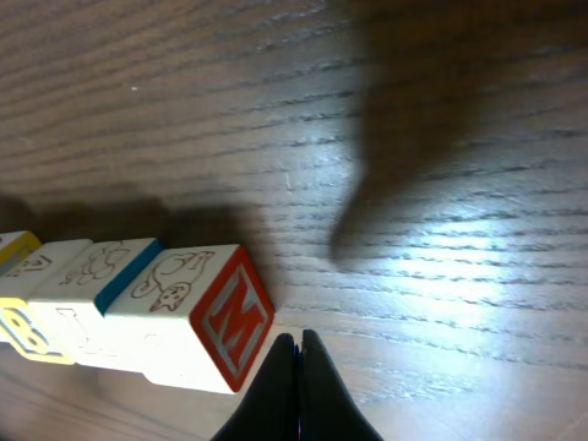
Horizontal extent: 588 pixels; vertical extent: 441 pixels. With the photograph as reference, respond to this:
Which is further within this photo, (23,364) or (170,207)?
(23,364)

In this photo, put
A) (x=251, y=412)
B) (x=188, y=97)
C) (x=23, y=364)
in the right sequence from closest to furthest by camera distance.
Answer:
(x=251, y=412) < (x=188, y=97) < (x=23, y=364)

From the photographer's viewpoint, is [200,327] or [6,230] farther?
[6,230]

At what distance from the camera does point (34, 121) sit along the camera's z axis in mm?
114

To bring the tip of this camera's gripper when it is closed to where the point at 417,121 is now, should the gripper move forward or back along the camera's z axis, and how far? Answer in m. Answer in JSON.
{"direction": "back", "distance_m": 0.017}

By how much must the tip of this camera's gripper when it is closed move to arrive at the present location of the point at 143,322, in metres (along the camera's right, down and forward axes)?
(-0.035, -0.010, 0.001)

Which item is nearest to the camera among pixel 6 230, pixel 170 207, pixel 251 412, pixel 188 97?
pixel 251 412

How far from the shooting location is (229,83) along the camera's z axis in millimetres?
87

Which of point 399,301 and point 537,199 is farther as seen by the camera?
point 399,301

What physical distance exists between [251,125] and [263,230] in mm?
30

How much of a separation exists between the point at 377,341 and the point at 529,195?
0.06 metres

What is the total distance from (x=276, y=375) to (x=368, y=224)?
4.1 cm

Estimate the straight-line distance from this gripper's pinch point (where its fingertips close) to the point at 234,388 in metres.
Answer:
0.02

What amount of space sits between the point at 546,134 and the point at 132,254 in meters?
0.11

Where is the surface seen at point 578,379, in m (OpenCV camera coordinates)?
(0.072, 0.040, 0.101)

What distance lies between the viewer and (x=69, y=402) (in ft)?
0.79

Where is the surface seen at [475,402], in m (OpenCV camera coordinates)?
(0.054, 0.054, 0.119)

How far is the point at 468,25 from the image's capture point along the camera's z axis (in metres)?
0.07

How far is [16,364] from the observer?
0.23 meters

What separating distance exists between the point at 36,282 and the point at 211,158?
0.07 meters

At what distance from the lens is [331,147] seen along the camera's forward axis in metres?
0.09

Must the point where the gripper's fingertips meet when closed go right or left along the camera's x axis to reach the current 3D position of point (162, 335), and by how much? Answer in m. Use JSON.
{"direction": "left", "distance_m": 0.031}

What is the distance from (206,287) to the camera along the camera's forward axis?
0.10 metres

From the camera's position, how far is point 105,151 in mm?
111

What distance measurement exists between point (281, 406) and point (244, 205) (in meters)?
0.06

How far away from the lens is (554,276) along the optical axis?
0.09m

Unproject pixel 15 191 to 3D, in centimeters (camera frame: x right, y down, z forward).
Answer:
(-9.7, -1.0, 13.6)
